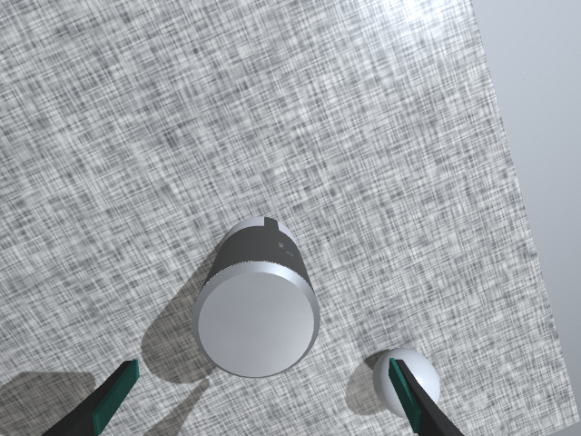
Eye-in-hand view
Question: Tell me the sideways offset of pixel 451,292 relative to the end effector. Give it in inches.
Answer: 6.4 right

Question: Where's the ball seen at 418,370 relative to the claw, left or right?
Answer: right

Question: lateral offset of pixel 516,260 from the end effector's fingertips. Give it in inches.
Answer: 8.8 right

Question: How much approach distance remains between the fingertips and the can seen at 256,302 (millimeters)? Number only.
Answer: 44

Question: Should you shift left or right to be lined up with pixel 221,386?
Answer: left

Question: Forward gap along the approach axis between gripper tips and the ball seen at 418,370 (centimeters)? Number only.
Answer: 13.3

